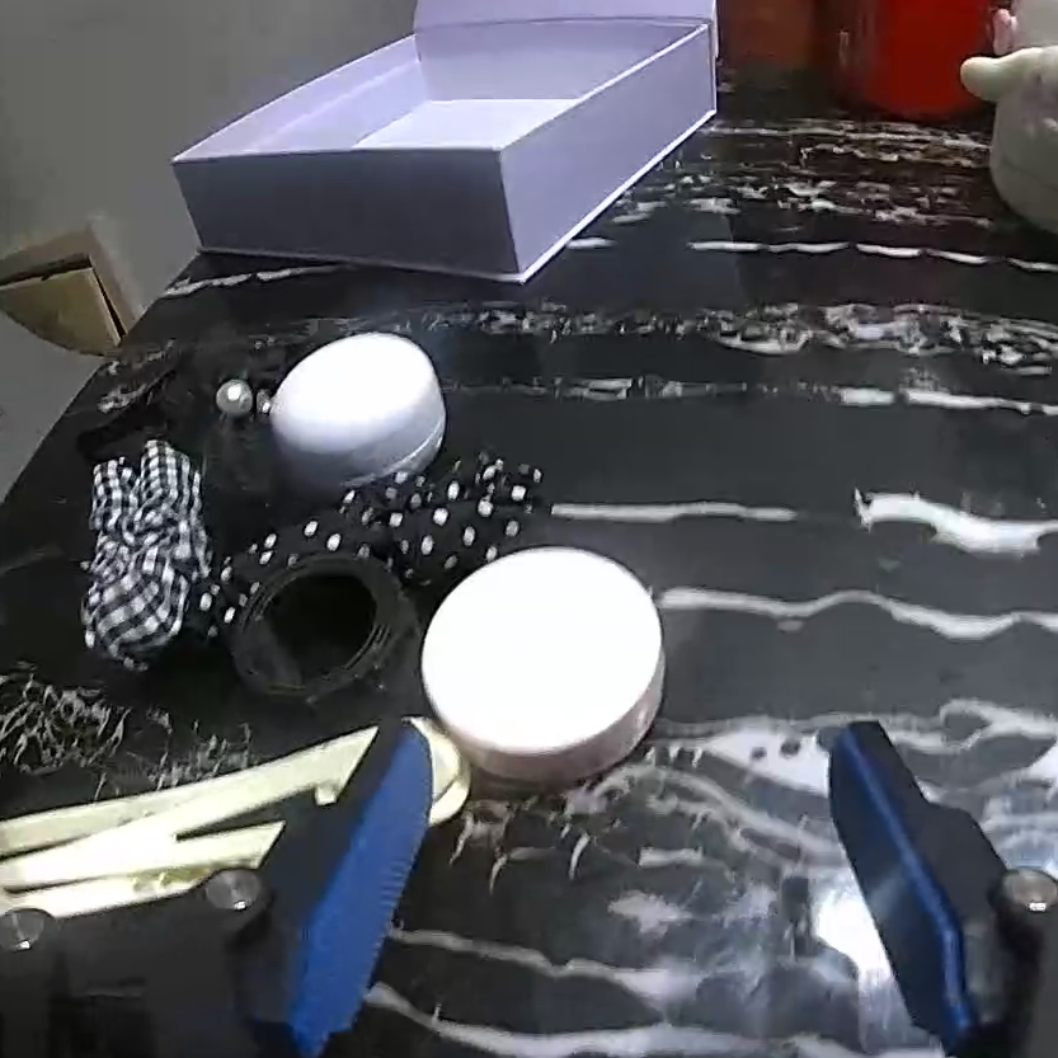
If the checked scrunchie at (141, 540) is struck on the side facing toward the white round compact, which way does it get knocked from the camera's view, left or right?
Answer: left
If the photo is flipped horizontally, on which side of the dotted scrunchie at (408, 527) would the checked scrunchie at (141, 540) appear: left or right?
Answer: right
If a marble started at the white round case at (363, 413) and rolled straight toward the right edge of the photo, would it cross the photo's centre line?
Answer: yes
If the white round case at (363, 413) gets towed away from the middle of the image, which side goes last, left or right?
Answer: right
